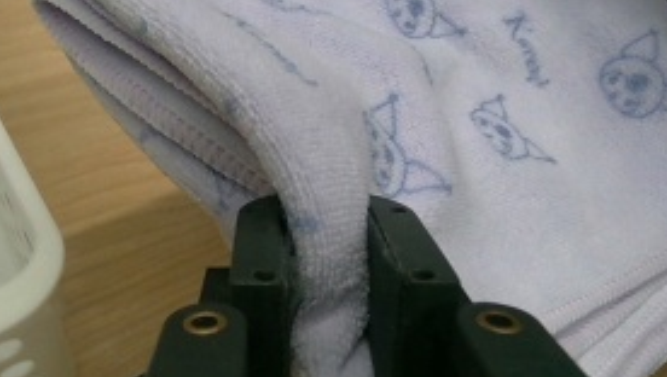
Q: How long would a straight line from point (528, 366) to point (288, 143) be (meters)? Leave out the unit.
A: 0.049
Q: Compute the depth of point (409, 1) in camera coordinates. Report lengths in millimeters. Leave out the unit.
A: 169
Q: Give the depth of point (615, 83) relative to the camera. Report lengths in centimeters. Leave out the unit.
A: 17.9
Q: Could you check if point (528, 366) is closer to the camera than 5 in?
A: Yes.
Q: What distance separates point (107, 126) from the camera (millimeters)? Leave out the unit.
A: 251
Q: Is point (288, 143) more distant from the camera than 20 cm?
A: No.
